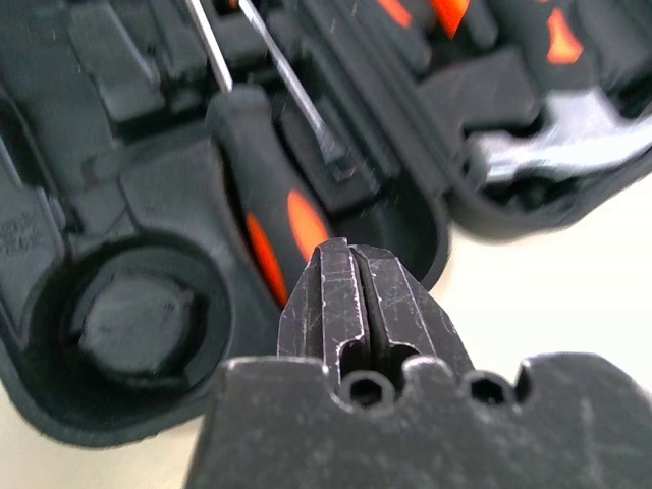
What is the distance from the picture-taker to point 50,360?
4.57 inches

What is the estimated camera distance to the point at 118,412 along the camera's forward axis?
114 millimetres

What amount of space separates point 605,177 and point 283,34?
0.450 ft

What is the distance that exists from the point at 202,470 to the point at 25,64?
0.166 m

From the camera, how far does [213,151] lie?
0.138 meters

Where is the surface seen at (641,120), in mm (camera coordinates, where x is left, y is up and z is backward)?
(-131, 51, -161)

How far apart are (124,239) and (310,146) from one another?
0.232 feet

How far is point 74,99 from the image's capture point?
0.144 m

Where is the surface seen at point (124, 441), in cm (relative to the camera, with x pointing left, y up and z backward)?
(5.2, -5.3, -10.7)

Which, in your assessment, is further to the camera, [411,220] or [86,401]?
[411,220]

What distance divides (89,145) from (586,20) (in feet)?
0.679

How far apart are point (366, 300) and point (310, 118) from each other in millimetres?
94

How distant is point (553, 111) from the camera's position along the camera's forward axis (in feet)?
0.517

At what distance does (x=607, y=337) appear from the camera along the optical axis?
0.139 metres

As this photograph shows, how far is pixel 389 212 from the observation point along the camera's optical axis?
148 mm

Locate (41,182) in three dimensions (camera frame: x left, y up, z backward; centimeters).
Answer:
(9.1, 2.0, -13.0)

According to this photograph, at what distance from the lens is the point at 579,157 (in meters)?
0.153

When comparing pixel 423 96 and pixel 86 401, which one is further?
pixel 423 96

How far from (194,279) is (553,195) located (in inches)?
5.42

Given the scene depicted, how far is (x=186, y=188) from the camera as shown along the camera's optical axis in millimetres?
132

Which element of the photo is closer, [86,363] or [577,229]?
[86,363]
